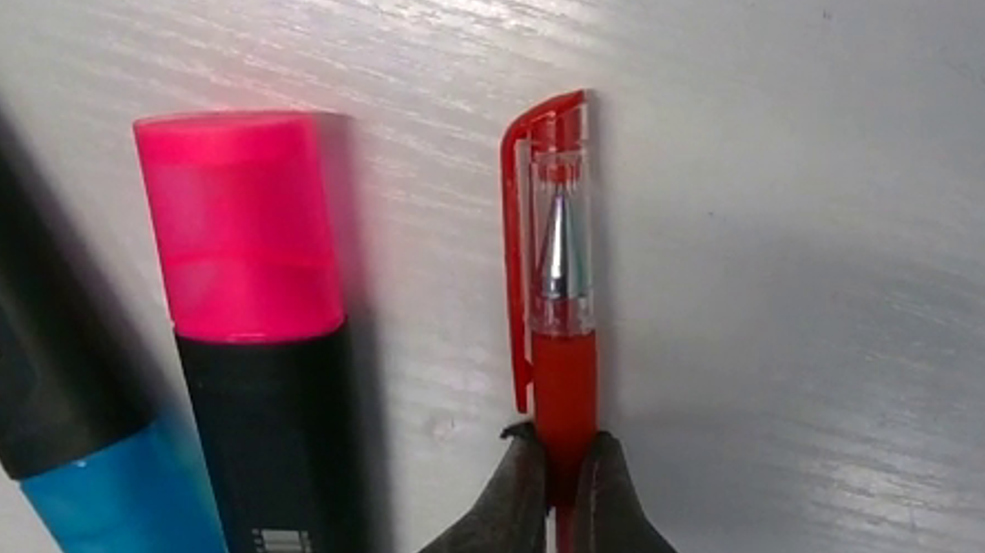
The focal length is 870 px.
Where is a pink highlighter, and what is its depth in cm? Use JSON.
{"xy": [255, 355], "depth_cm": 13.1}
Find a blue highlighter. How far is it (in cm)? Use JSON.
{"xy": [52, 412], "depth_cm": 13.9}
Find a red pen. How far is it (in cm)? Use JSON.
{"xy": [561, 346], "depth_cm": 13.8}
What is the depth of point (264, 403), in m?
0.135
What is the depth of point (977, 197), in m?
0.130
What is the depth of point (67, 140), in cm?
13.7
